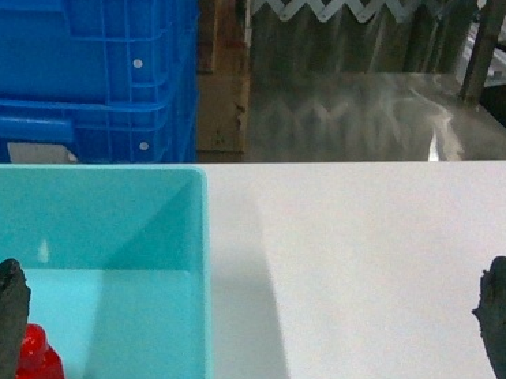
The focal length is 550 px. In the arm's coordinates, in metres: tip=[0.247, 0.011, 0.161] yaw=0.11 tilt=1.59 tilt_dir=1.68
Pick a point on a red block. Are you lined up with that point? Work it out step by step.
Red block: at (41, 376)
Where the gripper would land if lowered straight down: below the image
Error right in the image ≈ -0.106 m
Error up in the image ≈ 0.146 m
Image right, in the arm's axes = (cos(yaw), sin(yaw)) = (cos(0.11), sin(0.11)) = (0.994, 0.110)
Image up, in the arm's axes = (-sin(yaw), cos(yaw)) = (-0.110, 0.994)
Move = error right × image right + error up × image up = -0.106 × (0.994, 0.110) + 0.146 × (-0.110, 0.994) = (-0.121, 0.133) m
New position = tip + move = (0.247, 0.011) + (-0.121, 0.133) = (0.126, 0.144) m
Distance to move = √((-0.121)² + 0.133²) = 0.180 m
Lined up (within 0.02 m)? 0.180 ≥ 0.02, so no
